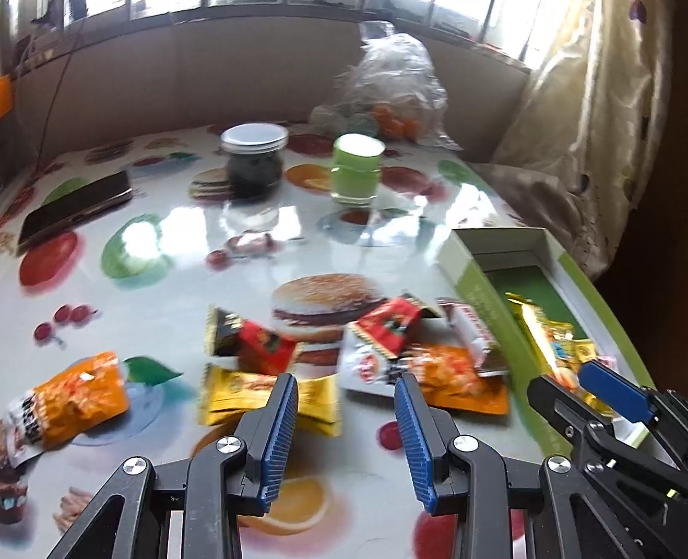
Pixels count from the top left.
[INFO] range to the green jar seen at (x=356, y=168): 312 mm
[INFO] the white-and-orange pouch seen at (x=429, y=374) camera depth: 201 mm
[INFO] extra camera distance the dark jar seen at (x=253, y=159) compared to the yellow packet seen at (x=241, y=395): 154 mm
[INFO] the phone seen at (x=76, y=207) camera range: 270 mm
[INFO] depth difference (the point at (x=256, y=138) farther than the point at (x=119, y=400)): 151 mm
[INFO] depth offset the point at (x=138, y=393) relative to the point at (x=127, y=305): -44 mm
